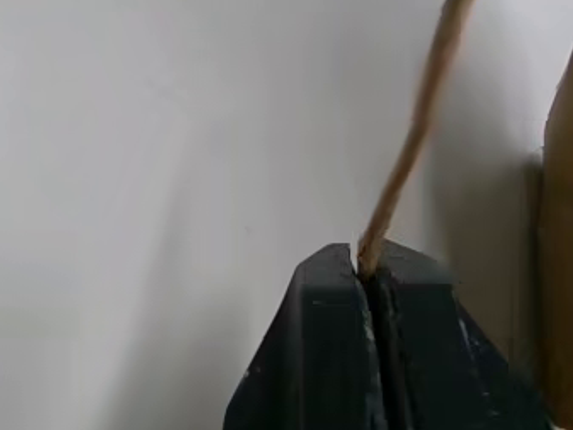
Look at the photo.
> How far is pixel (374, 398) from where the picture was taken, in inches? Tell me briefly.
Measured from the camera, pixel (374, 398) is 2.5 in away.
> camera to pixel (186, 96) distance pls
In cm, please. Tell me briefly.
In this image, the depth of pixel (186, 96) is roughly 14.7 cm.
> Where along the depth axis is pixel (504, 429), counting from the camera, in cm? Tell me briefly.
Relative to the camera, pixel (504, 429) sits at a depth of 6.2 cm.
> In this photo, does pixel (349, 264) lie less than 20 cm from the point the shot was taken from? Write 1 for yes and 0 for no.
1
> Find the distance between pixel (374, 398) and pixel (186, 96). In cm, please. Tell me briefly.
The 3D distance between pixel (374, 398) and pixel (186, 96) comes to 9.9 cm.
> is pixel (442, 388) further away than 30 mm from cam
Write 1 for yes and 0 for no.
1
